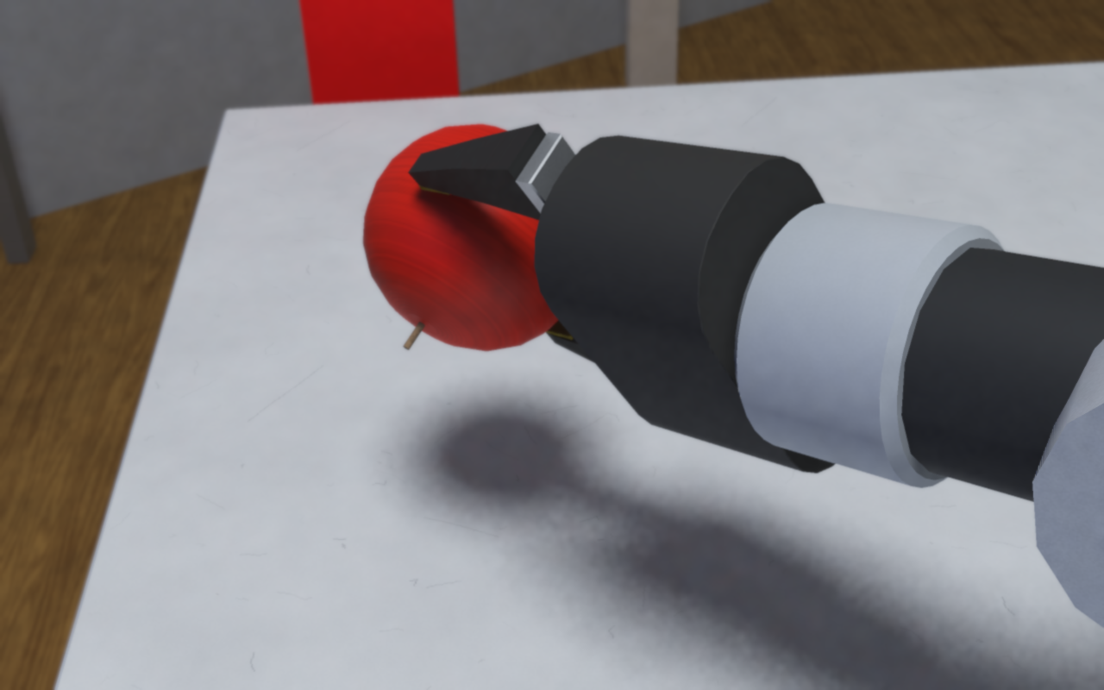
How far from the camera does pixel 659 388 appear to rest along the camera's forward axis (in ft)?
1.309

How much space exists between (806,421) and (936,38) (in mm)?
3179

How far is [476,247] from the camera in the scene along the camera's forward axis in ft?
1.426

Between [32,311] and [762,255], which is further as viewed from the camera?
[32,311]

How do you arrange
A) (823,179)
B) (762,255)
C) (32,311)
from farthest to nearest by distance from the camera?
(32,311) → (823,179) → (762,255)

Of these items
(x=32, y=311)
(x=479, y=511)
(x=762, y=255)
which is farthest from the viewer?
(x=32, y=311)

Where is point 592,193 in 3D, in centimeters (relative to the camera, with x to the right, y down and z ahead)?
(1.1, -4.1, 37.2)

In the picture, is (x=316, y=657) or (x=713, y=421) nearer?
(x=713, y=421)

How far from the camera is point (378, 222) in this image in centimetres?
45.1

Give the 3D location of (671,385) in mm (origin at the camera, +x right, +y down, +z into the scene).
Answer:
(34, 12, 392)

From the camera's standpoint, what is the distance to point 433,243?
43.7cm

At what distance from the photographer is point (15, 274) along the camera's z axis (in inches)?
97.62

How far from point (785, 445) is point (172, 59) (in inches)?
99.19

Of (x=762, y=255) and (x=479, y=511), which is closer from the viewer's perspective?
(x=762, y=255)

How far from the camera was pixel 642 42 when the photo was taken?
3.001m

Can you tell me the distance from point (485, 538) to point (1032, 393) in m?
0.272

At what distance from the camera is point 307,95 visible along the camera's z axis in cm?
289.0

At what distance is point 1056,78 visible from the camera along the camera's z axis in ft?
2.916

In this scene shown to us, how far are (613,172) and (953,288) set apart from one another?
98 mm

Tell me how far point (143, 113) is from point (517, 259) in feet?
7.985

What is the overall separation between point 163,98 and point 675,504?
7.791ft

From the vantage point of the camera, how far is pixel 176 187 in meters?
2.752

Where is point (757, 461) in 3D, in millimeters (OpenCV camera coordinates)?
(86, 48, 570)
